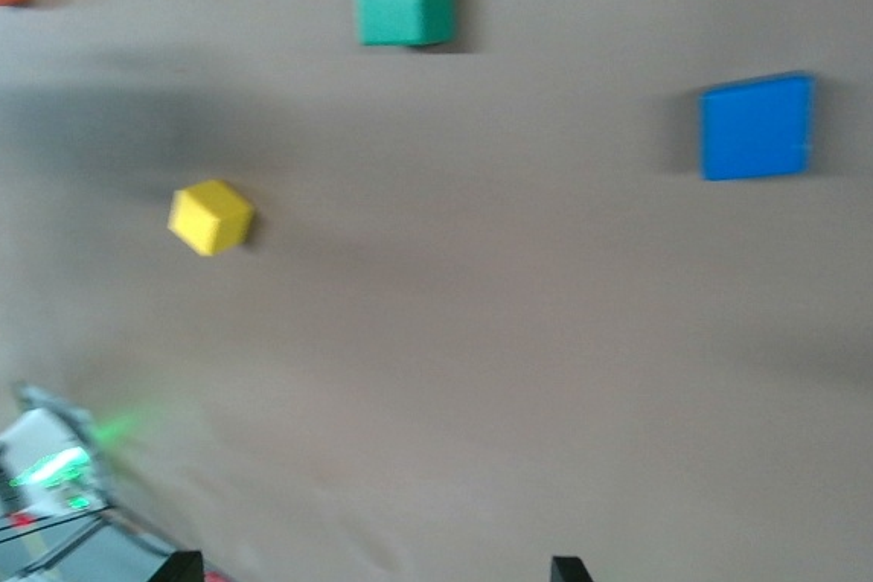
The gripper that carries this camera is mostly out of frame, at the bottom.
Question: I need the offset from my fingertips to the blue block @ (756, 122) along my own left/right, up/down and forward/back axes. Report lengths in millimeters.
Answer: The move is 193 mm right, 166 mm up and 171 mm forward.

